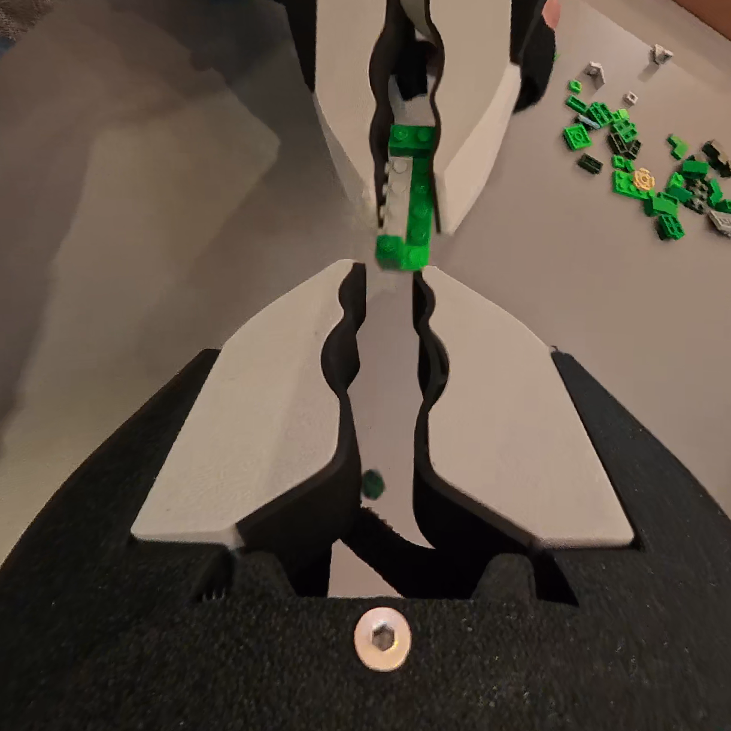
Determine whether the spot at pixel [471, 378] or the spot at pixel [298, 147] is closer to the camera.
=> The spot at pixel [471, 378].
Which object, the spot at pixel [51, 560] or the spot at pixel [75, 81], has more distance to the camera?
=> The spot at pixel [75, 81].
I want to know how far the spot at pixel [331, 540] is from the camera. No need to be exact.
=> 3 inches.
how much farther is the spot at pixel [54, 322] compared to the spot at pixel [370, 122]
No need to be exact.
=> 3 inches.
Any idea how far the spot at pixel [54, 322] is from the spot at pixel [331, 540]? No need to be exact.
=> 8 inches.
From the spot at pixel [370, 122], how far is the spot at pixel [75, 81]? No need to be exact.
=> 7 inches.
